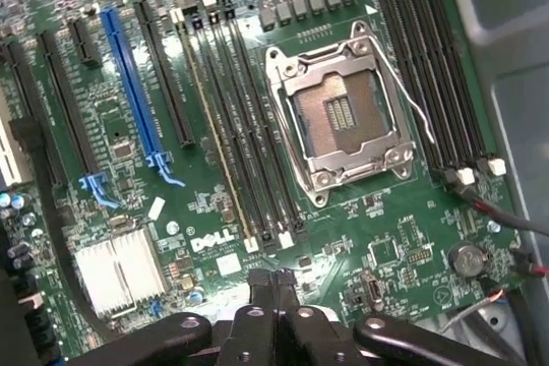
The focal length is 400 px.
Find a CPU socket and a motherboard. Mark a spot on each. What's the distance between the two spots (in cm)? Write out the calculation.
CPU socket: pixel (341, 116), depth ≈ 25.0 cm
Motherboard: pixel (250, 95), depth ≈ 24.6 cm
Offset across the image ≈ 5.8 cm
Depth offset = 25.0 − 24.6 = 0.4 cm
Distance = √(offset across the image² + depth offset²) = √(5.8² + 0.4²) = 5.8 cm
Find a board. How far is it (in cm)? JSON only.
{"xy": [383, 225], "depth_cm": 25.5}
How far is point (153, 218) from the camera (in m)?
0.249
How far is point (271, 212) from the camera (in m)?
0.248
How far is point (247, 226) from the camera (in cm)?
24.5
